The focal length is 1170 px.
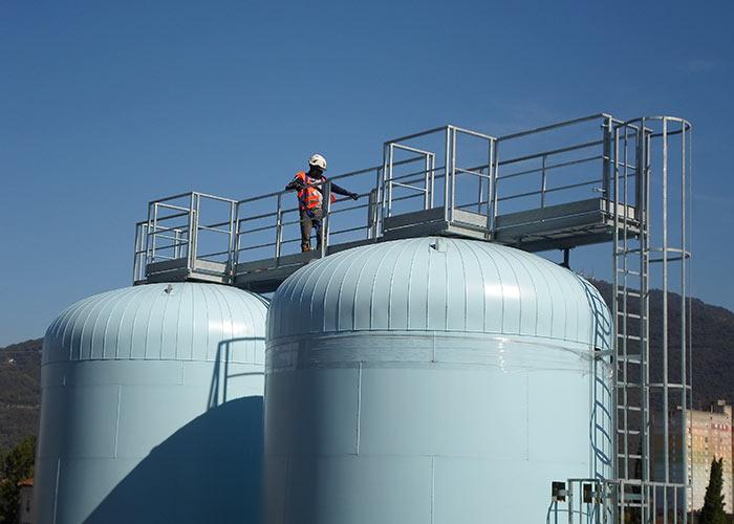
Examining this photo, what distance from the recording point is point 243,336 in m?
28.2

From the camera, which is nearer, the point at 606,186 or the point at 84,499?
the point at 606,186

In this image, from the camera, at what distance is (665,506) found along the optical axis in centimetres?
1841

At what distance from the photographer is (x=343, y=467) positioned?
2030 cm

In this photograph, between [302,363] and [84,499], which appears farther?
[84,499]

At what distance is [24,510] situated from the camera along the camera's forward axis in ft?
165

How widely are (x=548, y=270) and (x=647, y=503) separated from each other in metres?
4.45

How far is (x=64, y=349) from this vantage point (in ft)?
92.9

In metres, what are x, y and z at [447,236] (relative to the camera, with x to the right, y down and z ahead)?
(1.59, -0.51, 23.17)

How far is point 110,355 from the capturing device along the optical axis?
2752 centimetres

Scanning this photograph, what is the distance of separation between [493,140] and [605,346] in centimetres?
500

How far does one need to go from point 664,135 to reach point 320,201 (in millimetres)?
9359

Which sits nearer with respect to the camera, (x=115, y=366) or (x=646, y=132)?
(x=646, y=132)

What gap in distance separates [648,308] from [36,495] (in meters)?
16.2

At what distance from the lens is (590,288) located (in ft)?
71.8

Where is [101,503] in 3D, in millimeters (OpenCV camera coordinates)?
(-6192, 5631, 27156)

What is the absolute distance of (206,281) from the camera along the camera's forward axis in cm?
3111

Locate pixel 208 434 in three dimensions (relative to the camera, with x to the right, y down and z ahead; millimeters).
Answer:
(-3763, 4085, 27609)

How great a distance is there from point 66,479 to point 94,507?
112cm

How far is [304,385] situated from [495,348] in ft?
11.8

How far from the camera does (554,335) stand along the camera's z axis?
67.6 feet
